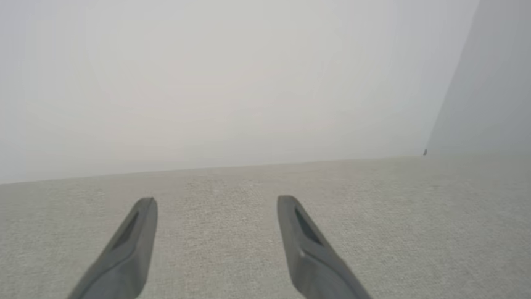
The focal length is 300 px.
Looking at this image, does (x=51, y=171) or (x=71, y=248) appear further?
(x=51, y=171)

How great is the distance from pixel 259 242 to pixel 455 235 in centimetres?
19.7

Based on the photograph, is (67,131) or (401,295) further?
(67,131)

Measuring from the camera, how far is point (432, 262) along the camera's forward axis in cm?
28.5

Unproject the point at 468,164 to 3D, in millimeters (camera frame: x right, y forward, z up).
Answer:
(300, 486, -23)

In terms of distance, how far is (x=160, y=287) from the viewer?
0.233 m

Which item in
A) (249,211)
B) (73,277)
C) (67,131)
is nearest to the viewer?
(73,277)

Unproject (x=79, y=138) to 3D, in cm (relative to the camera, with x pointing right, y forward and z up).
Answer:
(-31.8, 47.6, 1.9)

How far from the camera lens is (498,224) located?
1.147 ft

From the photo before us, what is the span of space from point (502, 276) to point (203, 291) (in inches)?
10.27

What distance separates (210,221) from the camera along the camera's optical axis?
12.20 inches

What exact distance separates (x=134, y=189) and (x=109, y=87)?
197 mm

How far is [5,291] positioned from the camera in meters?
0.215

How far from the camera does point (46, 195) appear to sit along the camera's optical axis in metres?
0.340

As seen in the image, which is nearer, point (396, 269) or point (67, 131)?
point (396, 269)

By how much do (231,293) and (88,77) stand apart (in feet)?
1.303

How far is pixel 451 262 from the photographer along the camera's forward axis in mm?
289

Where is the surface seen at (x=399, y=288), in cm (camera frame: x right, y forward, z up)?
(10.8, 25.7, -11.3)

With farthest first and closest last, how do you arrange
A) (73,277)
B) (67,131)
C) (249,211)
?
(67,131)
(249,211)
(73,277)

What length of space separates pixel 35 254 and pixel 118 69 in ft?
0.980

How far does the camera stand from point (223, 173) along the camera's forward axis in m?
0.405

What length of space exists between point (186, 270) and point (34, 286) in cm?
12.9

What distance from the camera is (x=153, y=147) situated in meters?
0.518
